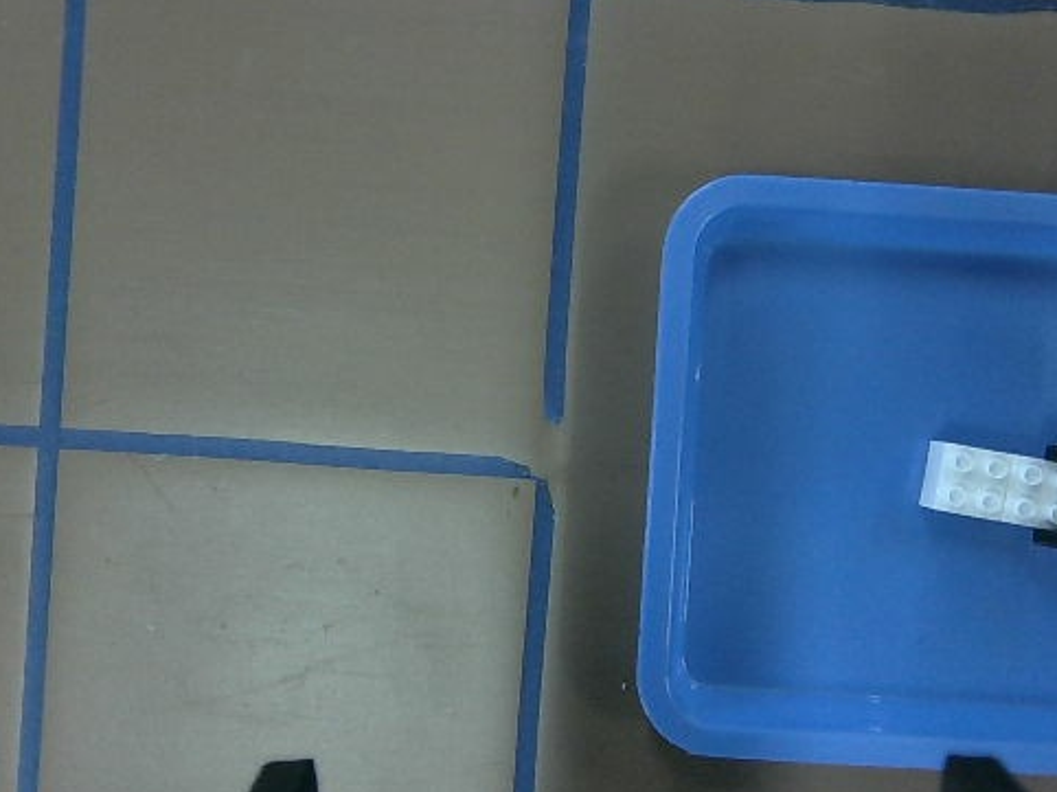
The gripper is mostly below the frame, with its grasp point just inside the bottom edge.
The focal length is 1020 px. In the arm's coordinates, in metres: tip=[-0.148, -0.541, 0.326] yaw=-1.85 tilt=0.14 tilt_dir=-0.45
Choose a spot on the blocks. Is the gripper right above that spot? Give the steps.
Blocks: pixel (1005, 485)
Going straight down, the gripper lands at: (573, 535)
Error right in the picture ≈ 0.202 m
Error up in the picture ≈ 0.021 m
Picture right, in the arm's axes = (cos(yaw), sin(yaw)) = (cos(-1.85), sin(-1.85)) = (-0.276, -0.961)
Picture up, in the arm's axes = (-sin(yaw), cos(yaw)) = (0.961, -0.276)
Move = error right × picture right + error up × picture up = 0.202 × (-0.276, -0.961) + 0.021 × (0.961, -0.276) = (-0.036, -0.200) m
Target = tip + move = (-0.148, -0.541) + (-0.036, -0.200) = (-0.184, -0.741) m
Distance to move = √((-0.036)² + (-0.200)²) = 0.203 m
Lined up (within 0.02 m)? 0.203 ≥ 0.02, so no
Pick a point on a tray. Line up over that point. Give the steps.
Tray: pixel (669, 529)
Going straight down, the gripper lands at: (573, 535)
Error right in the picture ≈ 0.044 m
Error up in the picture ≈ 0.004 m
Picture right, in the arm's axes = (cos(yaw), sin(yaw)) = (cos(-1.85), sin(-1.85)) = (-0.276, -0.961)
Picture up, in the arm's axes = (-sin(yaw), cos(yaw)) = (0.961, -0.276)
Move = error right × picture right + error up × picture up = 0.044 × (-0.276, -0.961) + 0.004 × (0.961, -0.276) = (-0.008, -0.043) m
Target = tip + move = (-0.148, -0.541) + (-0.008, -0.043) = (-0.156, -0.584) m
Distance to move = √((-0.008)² + (-0.043)²) = 0.044 m
Already lined up (within 0.02 m)? 0.044 ≥ 0.02, so no
